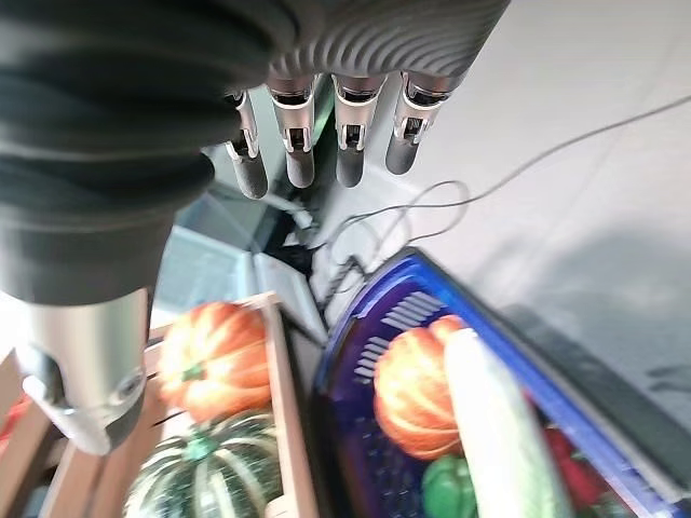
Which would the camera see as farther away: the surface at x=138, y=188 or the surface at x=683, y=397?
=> the surface at x=683, y=397
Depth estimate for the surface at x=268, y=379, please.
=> 56.3cm
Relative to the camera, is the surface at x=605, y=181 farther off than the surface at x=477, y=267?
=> no
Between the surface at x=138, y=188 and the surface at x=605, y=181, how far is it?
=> 88.6cm
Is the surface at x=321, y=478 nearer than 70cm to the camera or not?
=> yes
